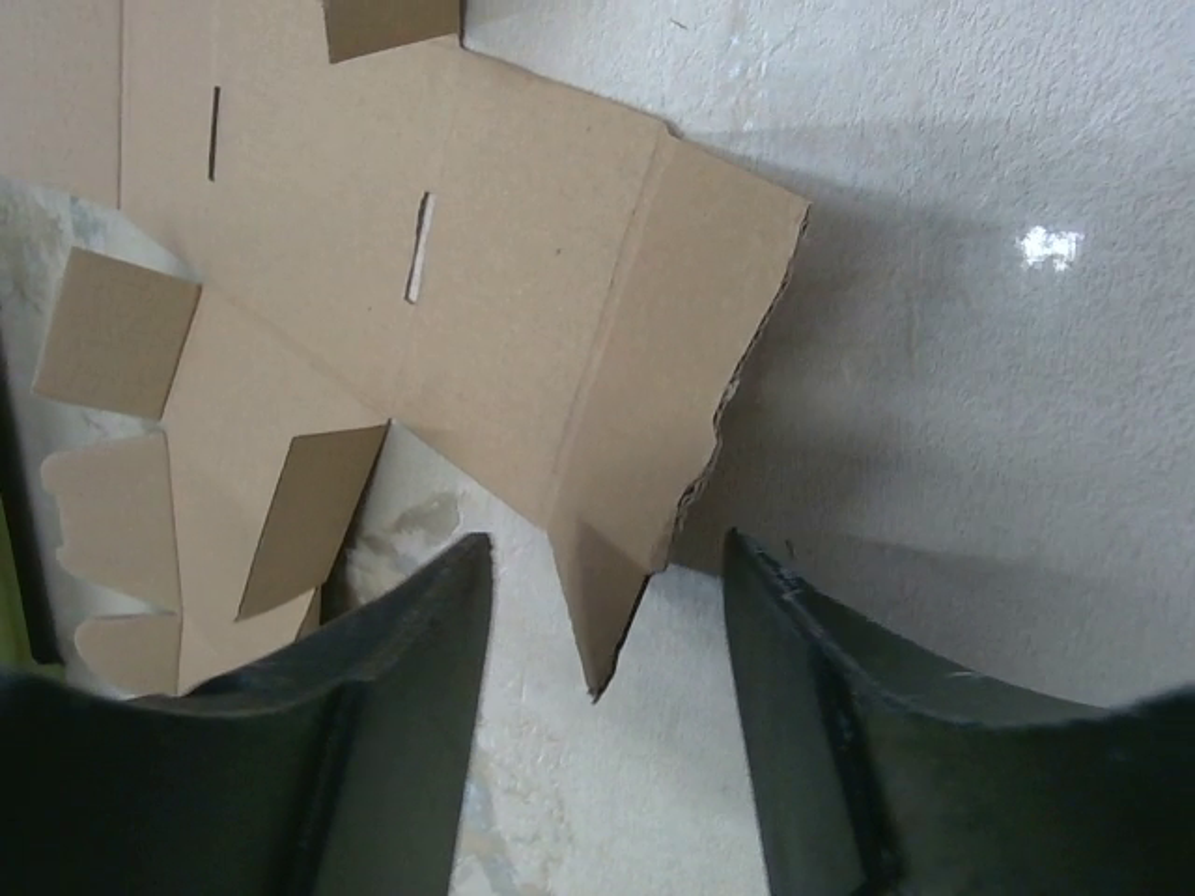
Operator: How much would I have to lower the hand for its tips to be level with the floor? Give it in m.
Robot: 0.022 m
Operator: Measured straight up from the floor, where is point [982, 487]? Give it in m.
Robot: 0.000 m
